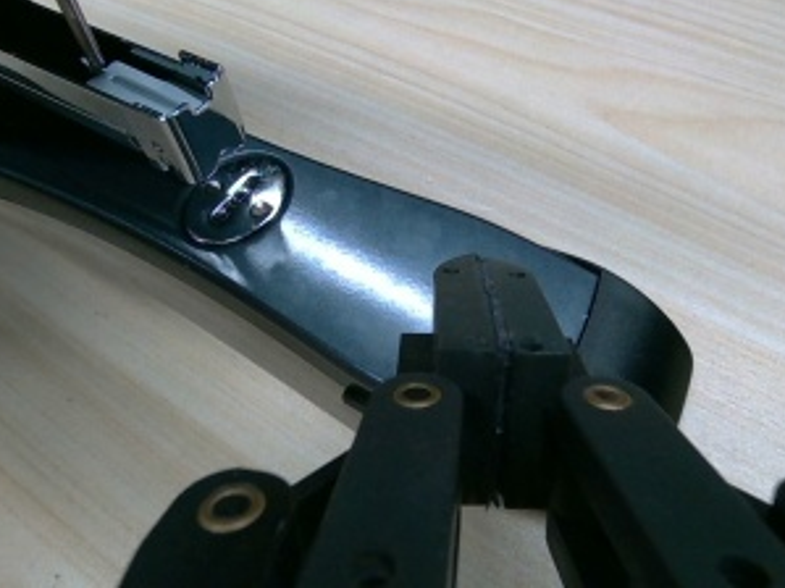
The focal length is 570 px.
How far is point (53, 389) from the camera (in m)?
0.126
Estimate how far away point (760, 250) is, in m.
0.142
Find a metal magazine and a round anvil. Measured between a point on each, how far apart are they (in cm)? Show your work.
Metal magazine: at (156, 98), depth ≈ 11.8 cm
Round anvil: at (237, 198), depth ≈ 13.1 cm
Difference across the image ≈ 2.3 cm
Depth difference = 13.1 - 11.8 = 1.3 cm
Straight-line distance = √(difference across the image² + depth difference²) = √(2.3² + 1.3²) = 2.6 cm
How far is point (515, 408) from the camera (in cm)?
7.5
